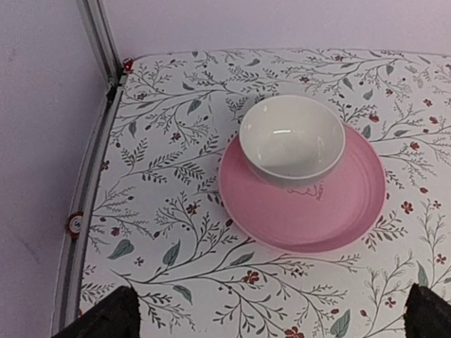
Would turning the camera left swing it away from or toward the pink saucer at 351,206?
away from
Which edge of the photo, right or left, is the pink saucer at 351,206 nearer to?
right
